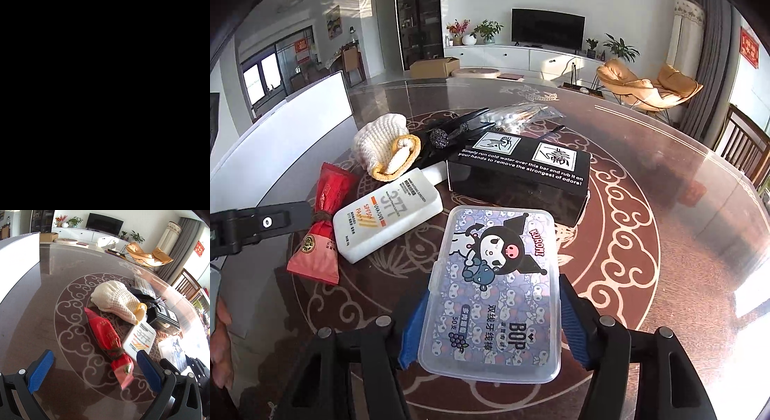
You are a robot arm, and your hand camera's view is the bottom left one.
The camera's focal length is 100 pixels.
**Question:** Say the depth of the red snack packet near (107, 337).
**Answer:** about 13.1 cm

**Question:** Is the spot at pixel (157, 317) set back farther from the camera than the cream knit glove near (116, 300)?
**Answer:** yes

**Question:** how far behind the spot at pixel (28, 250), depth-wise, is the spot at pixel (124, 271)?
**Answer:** about 19.4 cm

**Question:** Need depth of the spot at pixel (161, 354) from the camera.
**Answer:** about 18.1 cm

